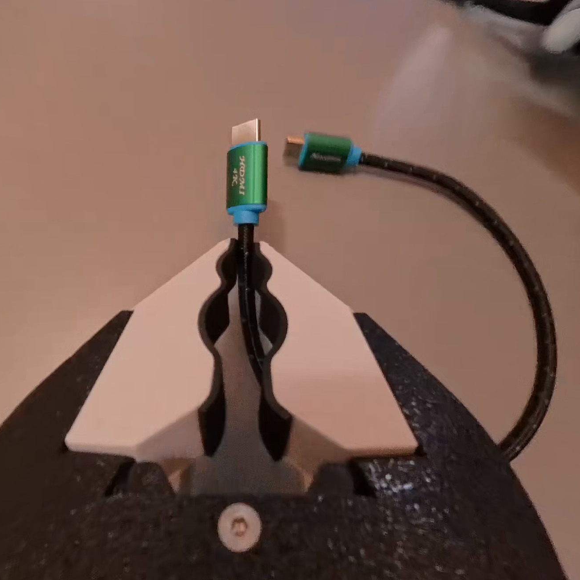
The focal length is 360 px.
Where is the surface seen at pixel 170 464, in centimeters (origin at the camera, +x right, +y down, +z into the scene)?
(-2.3, 3.3, 6.6)

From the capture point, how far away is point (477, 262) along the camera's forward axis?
0.214m

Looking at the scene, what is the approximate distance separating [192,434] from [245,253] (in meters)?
0.083

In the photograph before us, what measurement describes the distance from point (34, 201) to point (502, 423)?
25.9 cm

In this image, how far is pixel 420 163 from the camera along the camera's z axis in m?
0.229

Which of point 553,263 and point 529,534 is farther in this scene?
point 553,263

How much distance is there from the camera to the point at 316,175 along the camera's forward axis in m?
0.212

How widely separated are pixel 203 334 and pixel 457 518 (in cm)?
5.9

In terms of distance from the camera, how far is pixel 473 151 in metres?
0.241

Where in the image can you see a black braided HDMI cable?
[515,249]

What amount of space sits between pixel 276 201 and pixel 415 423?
0.152 metres

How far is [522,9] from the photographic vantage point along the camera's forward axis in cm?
26.6

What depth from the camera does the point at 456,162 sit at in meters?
0.235

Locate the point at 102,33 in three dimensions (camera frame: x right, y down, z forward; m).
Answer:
(-0.124, -0.168, 0.213)

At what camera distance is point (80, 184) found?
17.9 cm

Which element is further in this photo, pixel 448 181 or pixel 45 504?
pixel 448 181

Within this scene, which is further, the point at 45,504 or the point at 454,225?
the point at 454,225

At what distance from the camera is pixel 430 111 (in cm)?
24.5
